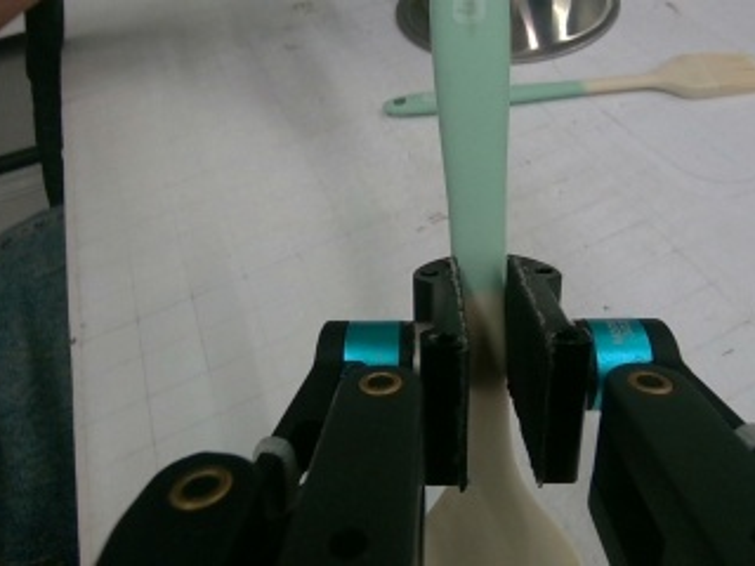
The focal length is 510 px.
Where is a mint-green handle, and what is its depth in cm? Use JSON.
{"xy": [480, 76], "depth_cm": 9.1}
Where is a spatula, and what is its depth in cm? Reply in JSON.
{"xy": [699, 76], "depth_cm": 27.3}
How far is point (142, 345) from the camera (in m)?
0.207
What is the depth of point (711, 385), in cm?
17.7
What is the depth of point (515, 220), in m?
0.231
